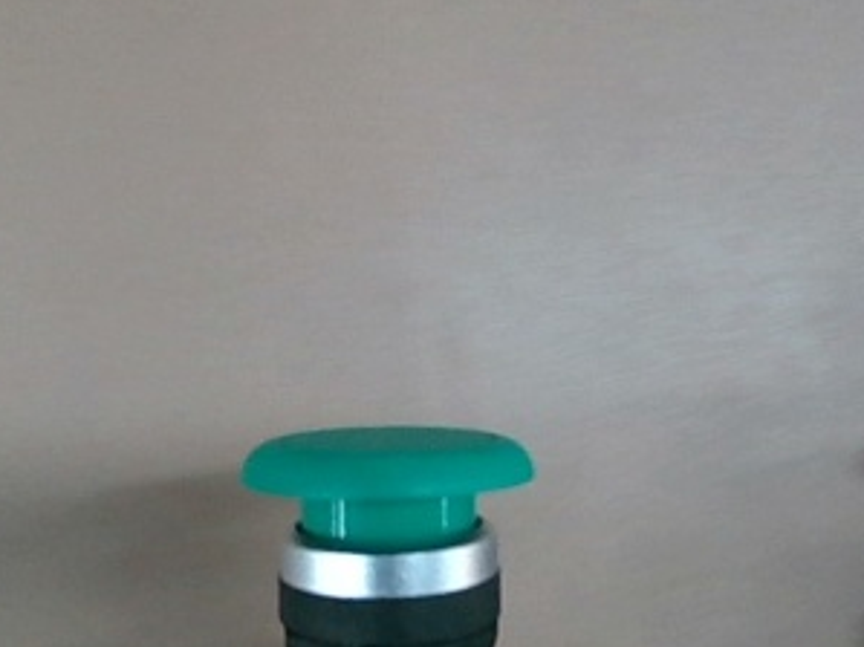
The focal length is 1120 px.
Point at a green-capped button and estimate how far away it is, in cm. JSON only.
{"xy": [374, 486], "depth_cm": 13.7}
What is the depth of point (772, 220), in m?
0.257
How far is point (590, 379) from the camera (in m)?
0.252
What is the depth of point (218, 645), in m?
0.241
